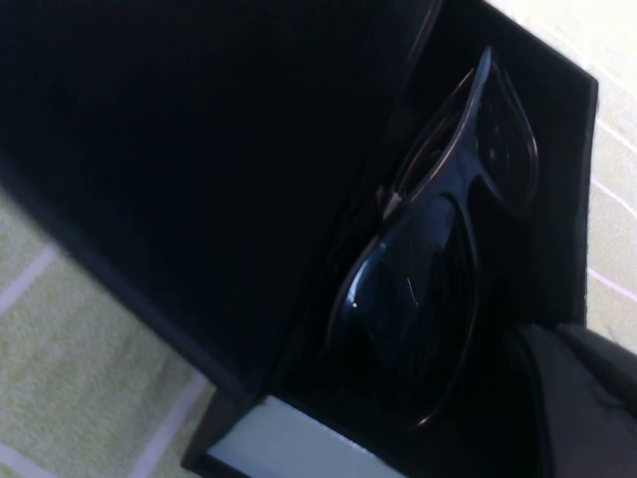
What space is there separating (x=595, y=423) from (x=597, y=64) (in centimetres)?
26.7

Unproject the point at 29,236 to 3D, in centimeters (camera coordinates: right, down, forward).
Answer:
(-5.8, -0.2, 12.3)

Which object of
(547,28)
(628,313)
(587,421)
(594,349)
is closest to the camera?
(587,421)

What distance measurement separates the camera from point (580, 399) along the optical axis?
84mm

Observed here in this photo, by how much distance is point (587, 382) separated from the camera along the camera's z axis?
8.9 cm

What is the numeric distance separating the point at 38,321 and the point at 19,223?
2.2 centimetres

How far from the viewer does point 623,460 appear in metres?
0.069

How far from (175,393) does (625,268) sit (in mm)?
171

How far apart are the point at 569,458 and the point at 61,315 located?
9.3 cm

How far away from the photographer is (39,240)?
0.123m

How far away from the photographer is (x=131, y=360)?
0.119m

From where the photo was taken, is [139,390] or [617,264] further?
[617,264]

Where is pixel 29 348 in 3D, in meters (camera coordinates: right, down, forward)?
(-0.053, 0.019, 0.112)

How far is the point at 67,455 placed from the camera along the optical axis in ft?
0.347

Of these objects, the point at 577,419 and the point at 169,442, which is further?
the point at 169,442

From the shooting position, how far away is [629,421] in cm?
7.9

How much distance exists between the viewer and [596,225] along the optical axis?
0.223 m

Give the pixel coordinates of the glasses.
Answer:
[418,269]
